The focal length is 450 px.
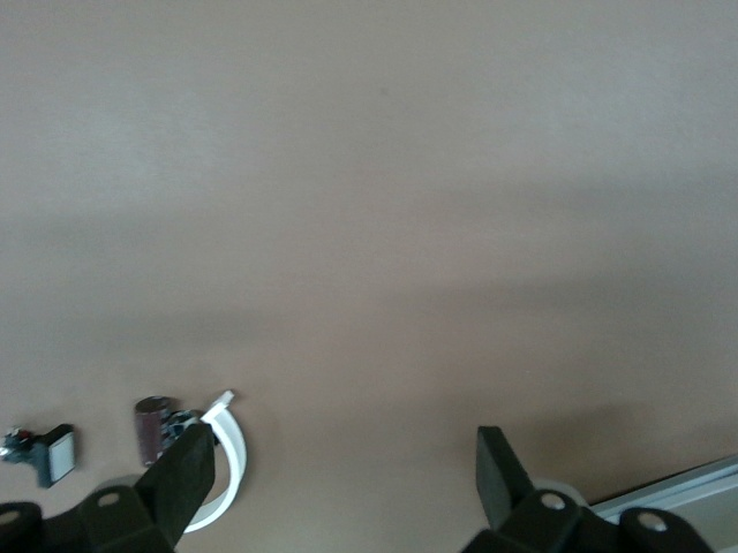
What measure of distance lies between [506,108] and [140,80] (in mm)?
297

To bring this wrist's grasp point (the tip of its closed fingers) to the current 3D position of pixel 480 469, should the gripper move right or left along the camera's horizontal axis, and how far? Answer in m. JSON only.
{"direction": "right", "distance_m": 0.045}

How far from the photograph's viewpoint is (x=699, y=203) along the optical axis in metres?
0.39

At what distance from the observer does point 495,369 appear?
42.7cm

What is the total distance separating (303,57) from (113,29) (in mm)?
148

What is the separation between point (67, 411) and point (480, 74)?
0.49 meters

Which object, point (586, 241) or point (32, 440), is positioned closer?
point (586, 241)

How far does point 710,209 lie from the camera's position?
1.283 feet

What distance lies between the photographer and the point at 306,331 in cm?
41.4

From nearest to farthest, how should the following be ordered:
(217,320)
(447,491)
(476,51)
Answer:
(476,51), (217,320), (447,491)

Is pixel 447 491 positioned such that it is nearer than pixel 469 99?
No

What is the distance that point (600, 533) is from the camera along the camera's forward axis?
0.10 meters

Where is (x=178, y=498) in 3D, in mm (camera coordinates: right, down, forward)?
(-54, 60, 123)

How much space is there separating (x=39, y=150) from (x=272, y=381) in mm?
280

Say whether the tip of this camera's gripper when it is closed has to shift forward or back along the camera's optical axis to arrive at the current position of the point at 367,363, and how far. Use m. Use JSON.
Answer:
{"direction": "forward", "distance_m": 0.259}

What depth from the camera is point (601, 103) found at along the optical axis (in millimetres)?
365

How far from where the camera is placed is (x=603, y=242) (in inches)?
15.62

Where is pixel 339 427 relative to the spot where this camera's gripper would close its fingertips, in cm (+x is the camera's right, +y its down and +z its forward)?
(-2.2, 8.3, 27.7)

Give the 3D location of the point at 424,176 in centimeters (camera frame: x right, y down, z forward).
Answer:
(4.4, -8.9, 37.9)

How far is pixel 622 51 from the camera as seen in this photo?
1.166ft

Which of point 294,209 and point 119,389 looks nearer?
point 294,209

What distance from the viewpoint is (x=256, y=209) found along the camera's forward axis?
1.258ft

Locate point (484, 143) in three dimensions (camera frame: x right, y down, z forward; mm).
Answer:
(94, -115, 372)

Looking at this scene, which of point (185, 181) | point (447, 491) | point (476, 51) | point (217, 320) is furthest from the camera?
point (447, 491)

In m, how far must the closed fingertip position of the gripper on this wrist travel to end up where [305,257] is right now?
0.25

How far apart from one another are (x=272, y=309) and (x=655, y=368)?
0.37 metres

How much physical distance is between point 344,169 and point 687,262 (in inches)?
12.65
